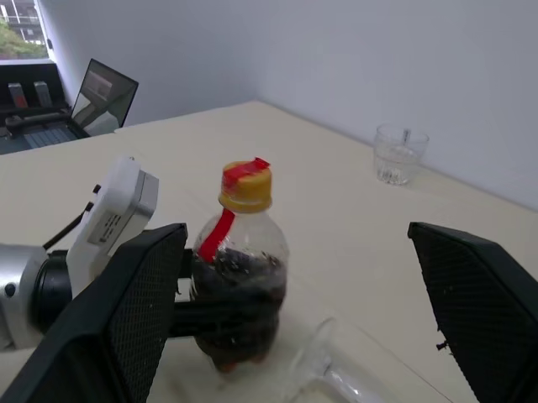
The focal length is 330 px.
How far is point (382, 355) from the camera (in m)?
0.279
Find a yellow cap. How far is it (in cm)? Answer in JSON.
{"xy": [245, 192], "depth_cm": 18.1}
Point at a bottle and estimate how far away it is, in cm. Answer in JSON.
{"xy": [241, 253], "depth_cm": 19.6}
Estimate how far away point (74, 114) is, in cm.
96.5
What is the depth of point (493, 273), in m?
0.067
